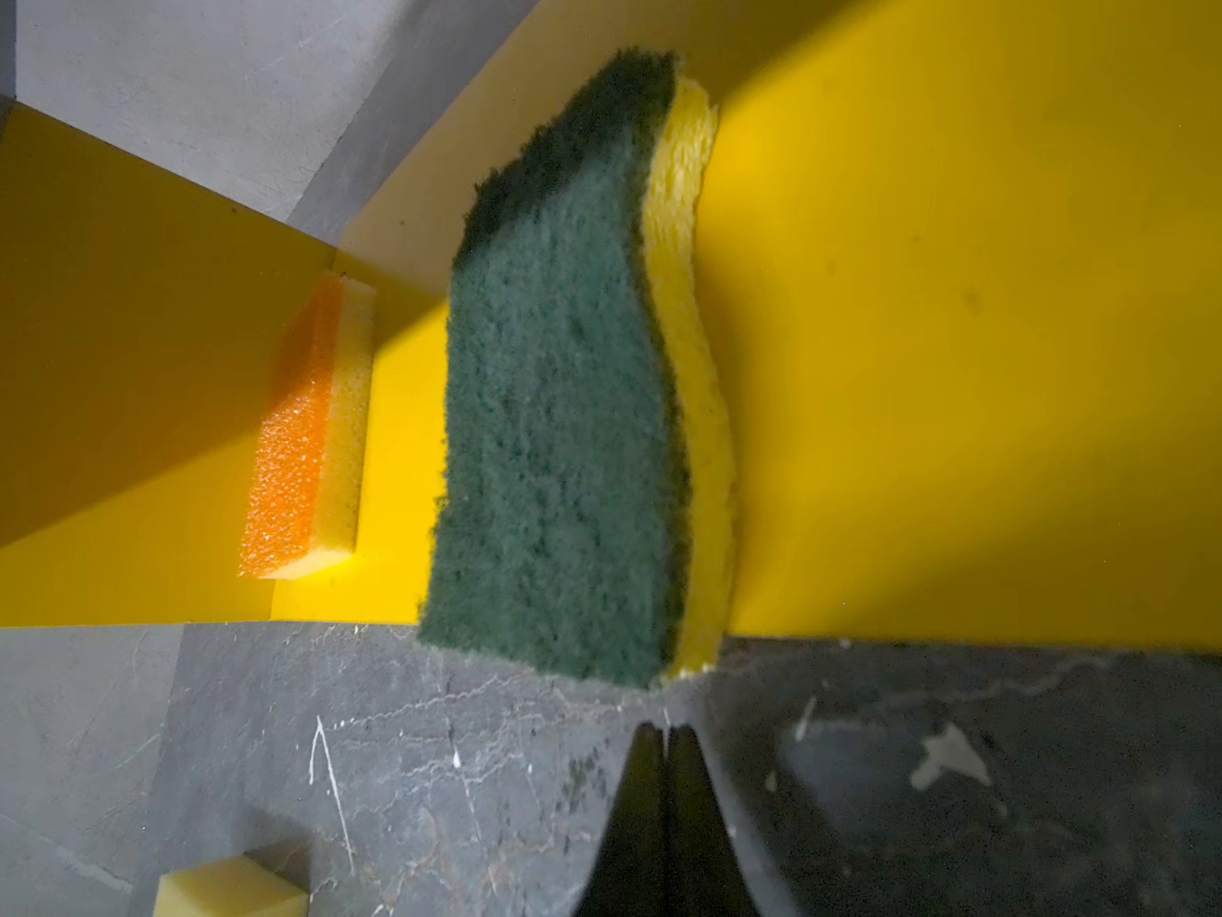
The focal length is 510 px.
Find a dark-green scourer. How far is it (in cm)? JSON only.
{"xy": [561, 398], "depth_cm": 9.6}
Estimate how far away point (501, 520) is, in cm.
10.2
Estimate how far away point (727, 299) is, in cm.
10.3
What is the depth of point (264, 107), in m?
0.398
